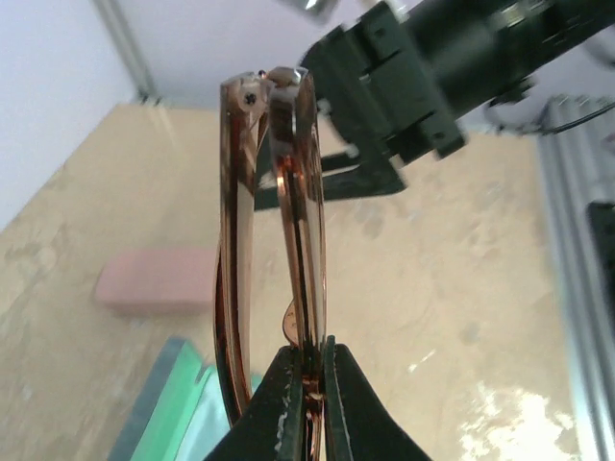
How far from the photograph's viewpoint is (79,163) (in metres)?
0.595

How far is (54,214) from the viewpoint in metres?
0.529

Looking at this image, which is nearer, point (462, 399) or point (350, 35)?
point (350, 35)

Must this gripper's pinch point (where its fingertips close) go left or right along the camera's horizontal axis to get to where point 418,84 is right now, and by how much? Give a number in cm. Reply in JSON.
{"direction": "right", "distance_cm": 4.0}

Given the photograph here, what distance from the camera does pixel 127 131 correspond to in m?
0.637

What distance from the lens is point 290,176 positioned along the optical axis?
73 mm

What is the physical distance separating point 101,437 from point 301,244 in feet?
1.247

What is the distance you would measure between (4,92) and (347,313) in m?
0.534

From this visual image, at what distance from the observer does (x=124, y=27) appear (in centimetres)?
64.4

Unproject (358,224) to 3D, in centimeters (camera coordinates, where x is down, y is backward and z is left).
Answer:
(-0.9, -47.3, -6.3)

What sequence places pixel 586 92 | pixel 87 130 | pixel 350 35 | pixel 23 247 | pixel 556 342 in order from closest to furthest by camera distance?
pixel 350 35 → pixel 556 342 → pixel 23 247 → pixel 586 92 → pixel 87 130

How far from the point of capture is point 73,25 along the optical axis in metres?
0.582

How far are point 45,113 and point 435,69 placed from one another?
61.1 cm

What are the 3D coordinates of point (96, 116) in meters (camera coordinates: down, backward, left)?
(-0.202, -0.654, 0.373)

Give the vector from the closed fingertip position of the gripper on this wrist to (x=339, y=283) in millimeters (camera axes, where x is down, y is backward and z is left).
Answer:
(25, -329, -33)

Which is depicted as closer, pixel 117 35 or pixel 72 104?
pixel 72 104

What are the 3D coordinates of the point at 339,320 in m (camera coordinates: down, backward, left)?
(0.094, -0.397, -0.032)

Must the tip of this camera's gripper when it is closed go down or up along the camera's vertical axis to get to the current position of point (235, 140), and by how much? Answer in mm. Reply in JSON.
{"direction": "up", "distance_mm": 52}

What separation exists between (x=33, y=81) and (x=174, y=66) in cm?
23.5

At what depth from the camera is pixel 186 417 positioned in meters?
0.335

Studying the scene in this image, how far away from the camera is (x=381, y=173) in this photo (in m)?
0.155

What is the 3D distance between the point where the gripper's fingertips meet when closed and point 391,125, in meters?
0.098

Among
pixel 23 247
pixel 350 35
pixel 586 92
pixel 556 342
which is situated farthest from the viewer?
pixel 586 92

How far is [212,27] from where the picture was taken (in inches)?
24.28

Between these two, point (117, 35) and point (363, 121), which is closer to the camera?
point (363, 121)

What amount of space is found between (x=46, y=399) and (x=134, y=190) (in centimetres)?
28.7

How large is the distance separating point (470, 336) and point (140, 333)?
0.347 m
